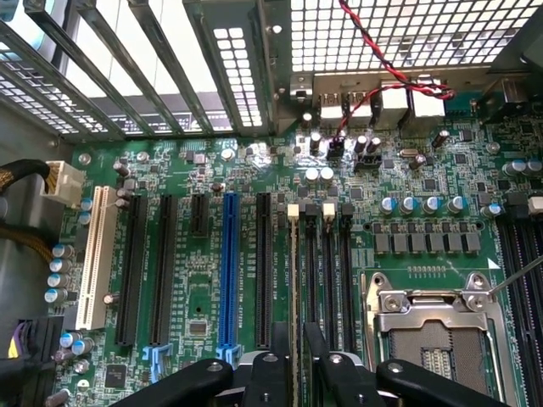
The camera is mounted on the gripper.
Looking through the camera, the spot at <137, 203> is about 21 cm away.
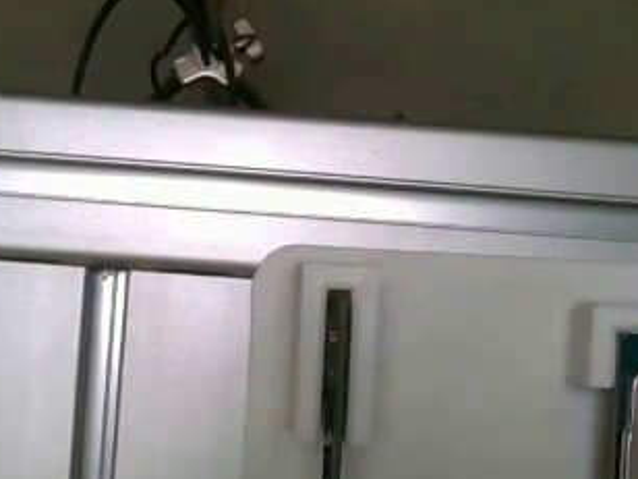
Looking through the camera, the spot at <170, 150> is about 19 cm away.
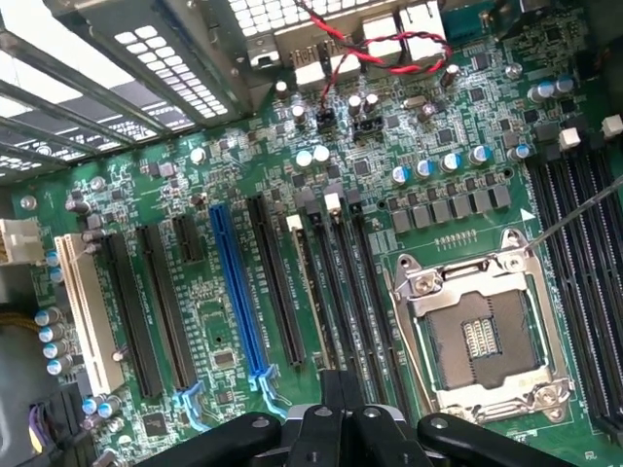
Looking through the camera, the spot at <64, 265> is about 20 cm away.
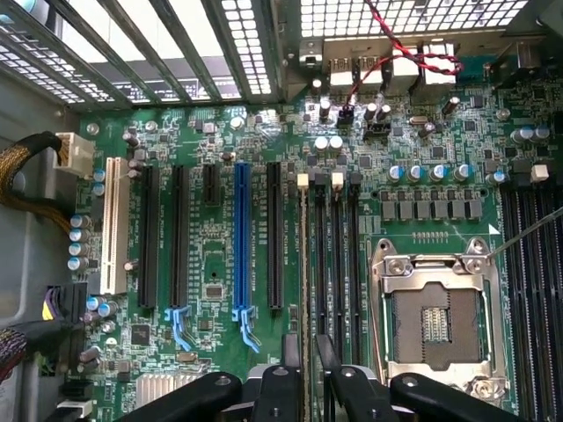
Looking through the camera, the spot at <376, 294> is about 21 cm away.
